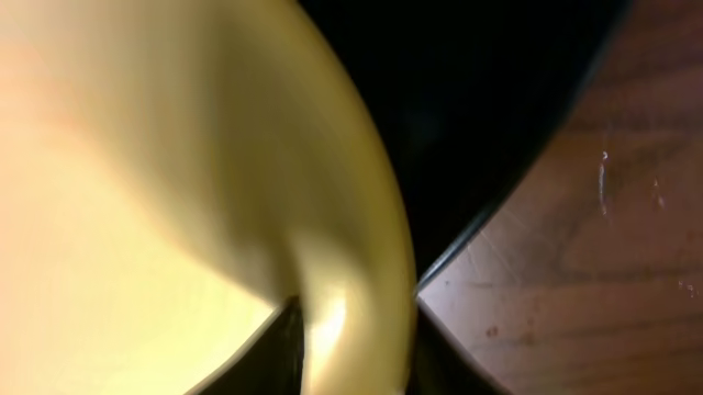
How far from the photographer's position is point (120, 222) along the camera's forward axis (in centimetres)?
10.5

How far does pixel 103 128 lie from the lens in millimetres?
95

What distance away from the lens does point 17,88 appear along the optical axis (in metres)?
0.090

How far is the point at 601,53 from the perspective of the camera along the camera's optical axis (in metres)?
0.087

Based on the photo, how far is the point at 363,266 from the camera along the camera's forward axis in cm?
9.6

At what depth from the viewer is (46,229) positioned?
4.12 inches

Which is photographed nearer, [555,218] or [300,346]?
[300,346]

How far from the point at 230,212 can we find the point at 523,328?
4.16 inches

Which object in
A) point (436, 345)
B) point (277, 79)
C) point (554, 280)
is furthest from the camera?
point (554, 280)

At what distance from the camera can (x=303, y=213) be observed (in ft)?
0.316

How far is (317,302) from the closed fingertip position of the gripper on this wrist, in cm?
1.2

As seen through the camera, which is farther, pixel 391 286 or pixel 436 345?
pixel 391 286

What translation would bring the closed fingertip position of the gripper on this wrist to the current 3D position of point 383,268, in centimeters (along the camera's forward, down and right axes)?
(0.0, -1.6, 1.0)

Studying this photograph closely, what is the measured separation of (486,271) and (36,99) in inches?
5.37

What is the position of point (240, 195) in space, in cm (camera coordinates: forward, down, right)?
(9.9, 0.0, -3.0)

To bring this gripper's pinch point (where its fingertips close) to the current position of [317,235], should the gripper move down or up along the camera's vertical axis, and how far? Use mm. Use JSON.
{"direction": "up", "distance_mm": 24}

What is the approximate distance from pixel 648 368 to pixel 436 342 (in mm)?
117

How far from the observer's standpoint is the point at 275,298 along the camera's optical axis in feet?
0.350

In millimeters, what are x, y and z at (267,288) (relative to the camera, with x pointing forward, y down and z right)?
(107, 28, -24)

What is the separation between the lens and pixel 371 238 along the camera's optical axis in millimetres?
94

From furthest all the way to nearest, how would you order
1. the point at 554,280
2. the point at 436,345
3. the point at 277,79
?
the point at 554,280, the point at 277,79, the point at 436,345

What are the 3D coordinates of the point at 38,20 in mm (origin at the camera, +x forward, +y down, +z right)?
(84, -42, -73)

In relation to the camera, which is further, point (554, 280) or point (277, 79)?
point (554, 280)

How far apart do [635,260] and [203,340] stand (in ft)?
0.464

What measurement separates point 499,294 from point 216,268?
0.299 feet

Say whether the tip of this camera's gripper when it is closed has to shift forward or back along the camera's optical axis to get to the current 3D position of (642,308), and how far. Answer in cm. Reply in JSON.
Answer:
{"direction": "forward", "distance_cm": 2.4}

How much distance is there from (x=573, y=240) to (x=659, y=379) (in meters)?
0.075
